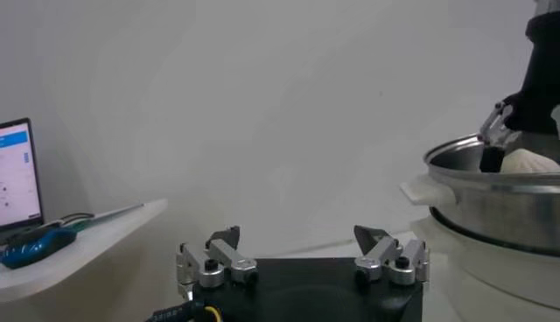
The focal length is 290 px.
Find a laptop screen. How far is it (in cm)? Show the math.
Position in the image: (13, 171)
Opposite edges: (8, 122), (22, 227)
Size in pixels = sqrt((22 - 8)**2 + (227 - 122)**2) = 106 px
True size ~ 23.0 cm
Distance = focal length * true size / size in pixels = 290 * 23.0 / 106 = 62.9 cm
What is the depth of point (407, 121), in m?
0.63
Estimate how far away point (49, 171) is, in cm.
71.0
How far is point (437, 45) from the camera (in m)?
0.60
